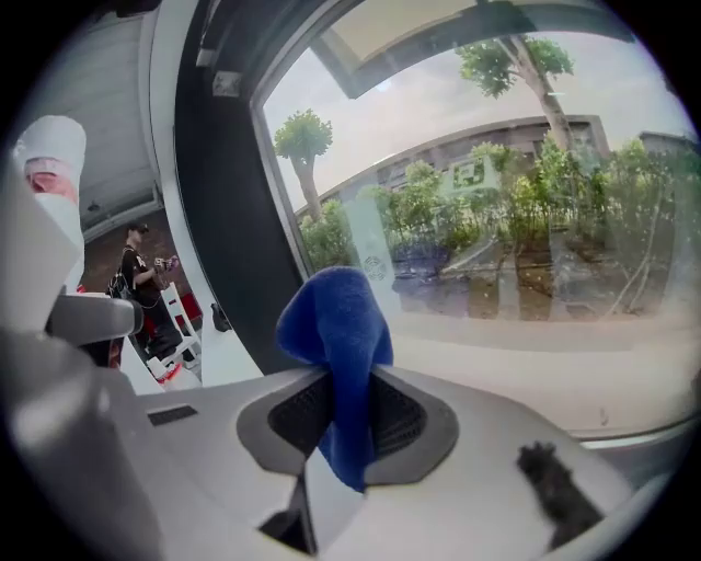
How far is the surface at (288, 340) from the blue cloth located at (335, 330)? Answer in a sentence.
The distance separating the surface at (288, 340) and the blue cloth located at (335, 330) is roughly 1.5 inches.
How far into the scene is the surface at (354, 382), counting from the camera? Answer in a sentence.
The surface at (354, 382) lies at roughly 3.3 inches from the camera.
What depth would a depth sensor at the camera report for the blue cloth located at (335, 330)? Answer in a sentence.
Looking through the camera, the blue cloth located at (335, 330) is about 3.7 inches away.
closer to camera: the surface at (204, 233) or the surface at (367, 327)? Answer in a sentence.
Between the surface at (367, 327) and the surface at (204, 233), the nearer to the camera turns out to be the surface at (367, 327).
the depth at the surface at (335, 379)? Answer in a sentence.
From where the picture was taken, the surface at (335, 379) is about 3.4 inches away.
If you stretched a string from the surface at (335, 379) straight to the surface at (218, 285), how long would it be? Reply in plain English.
Straight-line distance, the surface at (335, 379) to the surface at (218, 285): 8.4 inches.
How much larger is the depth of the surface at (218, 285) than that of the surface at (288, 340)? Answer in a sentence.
The depth gap between the surface at (288, 340) and the farther surface at (218, 285) is 3.5 inches.
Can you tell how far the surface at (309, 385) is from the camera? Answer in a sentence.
The z-distance from the camera to the surface at (309, 385) is 2.9 inches.
